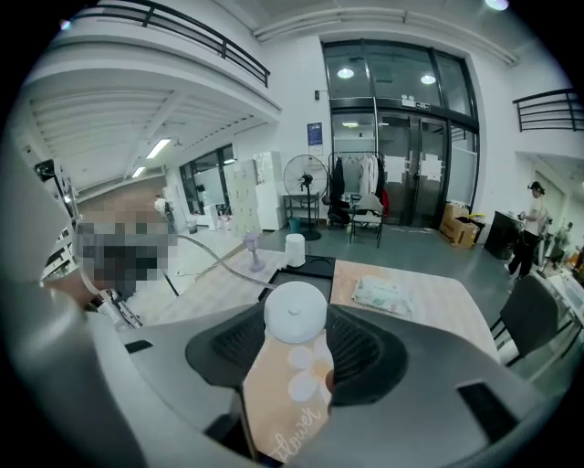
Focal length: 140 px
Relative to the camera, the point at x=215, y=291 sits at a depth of 50.7 centimetres.
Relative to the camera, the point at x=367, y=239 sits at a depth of 241.1 centimetres.
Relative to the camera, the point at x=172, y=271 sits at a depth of 226.2 centimetres.
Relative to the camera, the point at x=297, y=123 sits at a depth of 239.9 centimetres.
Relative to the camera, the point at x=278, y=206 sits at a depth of 293.1 centimetres.
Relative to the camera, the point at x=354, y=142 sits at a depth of 248.1 centimetres.
